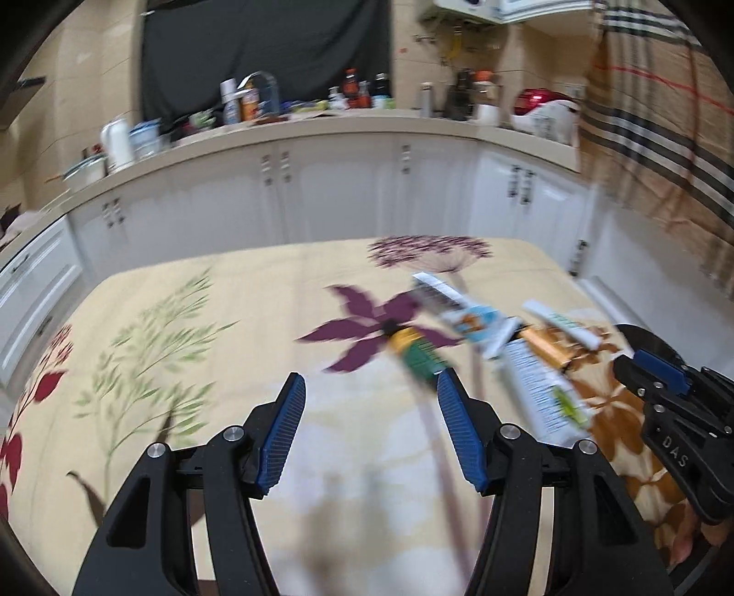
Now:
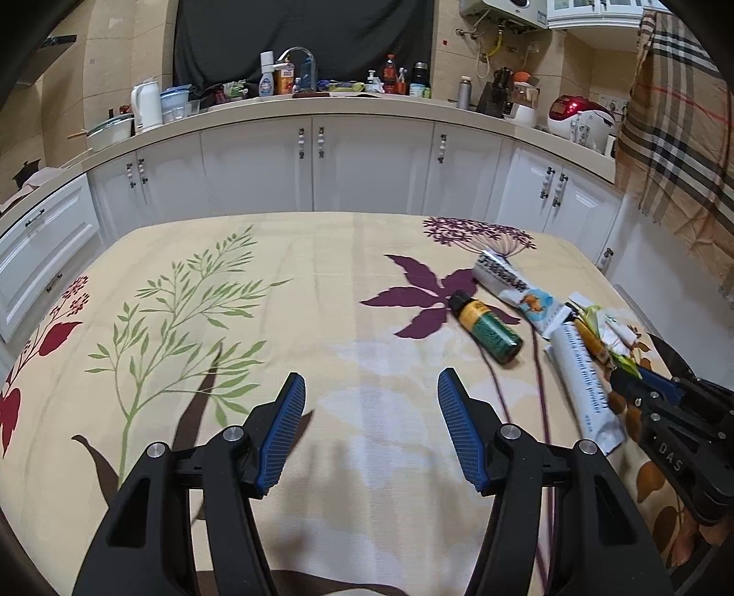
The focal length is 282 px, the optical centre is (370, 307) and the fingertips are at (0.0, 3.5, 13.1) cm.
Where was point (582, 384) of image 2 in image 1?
[534, 405]
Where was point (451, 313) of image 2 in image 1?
[385, 342]
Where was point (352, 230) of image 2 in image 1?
[297, 264]
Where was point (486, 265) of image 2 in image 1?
[421, 288]
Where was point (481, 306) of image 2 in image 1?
[414, 332]
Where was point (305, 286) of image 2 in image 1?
[249, 327]
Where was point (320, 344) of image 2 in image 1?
[258, 384]
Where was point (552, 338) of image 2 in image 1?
[501, 355]
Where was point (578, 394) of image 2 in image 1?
[532, 415]
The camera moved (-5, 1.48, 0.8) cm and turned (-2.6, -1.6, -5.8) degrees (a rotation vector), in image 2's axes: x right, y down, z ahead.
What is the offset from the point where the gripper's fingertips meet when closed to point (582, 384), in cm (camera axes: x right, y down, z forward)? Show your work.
In image 1: (534, 405)
Lens distortion: too large to triangulate
Estimated depth ≈ 15.0 cm
Right of the camera ≈ 14.8 cm
Down from the camera ≈ 5.4 cm
From the fingertips = (right, down, depth) - fingertips = (14.8, 5.4, 15.0) - (0.0, 3.5, 13.1) = (14.8, 1.9, 1.9) cm
Between the fingers? no
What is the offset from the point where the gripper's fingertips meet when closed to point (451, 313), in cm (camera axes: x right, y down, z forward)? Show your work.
In image 1: (385, 342)
Lens distortion: small
Without the rotation = (385, 342) rotated by (2.6, 1.6, 5.8) degrees = (390, 331)
Disparity in x = 390 - 451 = -61 px
Pixels from centre = 390 - 370 = 20 px
Depth = (focal length × move right - pixels from centre × move ahead) / disparity = (282 × (-5) - 20 × 0.8) / (-61) = (-1410 - 16) / (-61) = -1426 / (-61) = 23.4 cm
Right of the camera ≈ 6.9 cm
Down from the camera ≈ 0.5 cm
From the fingertips = (right, down, depth) - fingertips = (6.9, 0.5, 23.4) - (0.0, 3.5, 13.1) = (6.9, -3.0, 10.3) cm
Between the fingers? no
